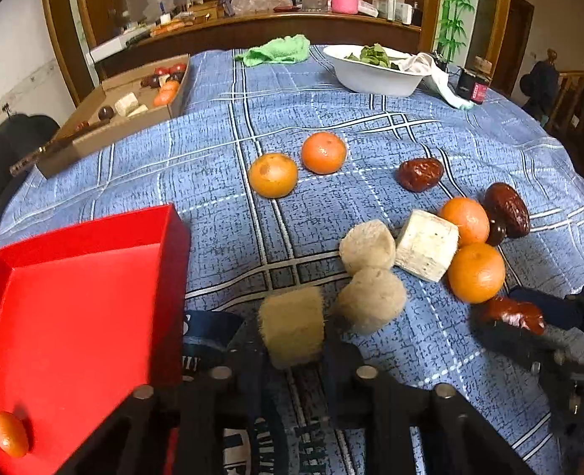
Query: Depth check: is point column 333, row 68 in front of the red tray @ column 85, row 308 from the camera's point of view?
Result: No
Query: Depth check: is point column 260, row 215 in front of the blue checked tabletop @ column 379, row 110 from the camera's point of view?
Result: Yes
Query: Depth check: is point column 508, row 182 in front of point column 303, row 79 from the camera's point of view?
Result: Yes
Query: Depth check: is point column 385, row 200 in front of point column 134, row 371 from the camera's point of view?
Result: No
